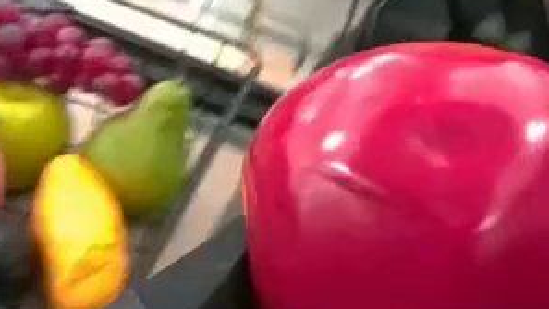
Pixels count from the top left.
When pixel column 496, row 267 and pixel column 487, row 8 are compared by camera distance, the farther is pixel column 487, row 8.
When pixel column 241, row 82 and pixel column 424, row 213 are compared by camera distance, the farther is pixel column 241, row 82.
When pixel column 348, row 210 and pixel column 26, row 28 are compared by camera distance, the farther is pixel column 26, row 28.
The camera is separated from pixel column 505, row 123 by 74 millimetres.
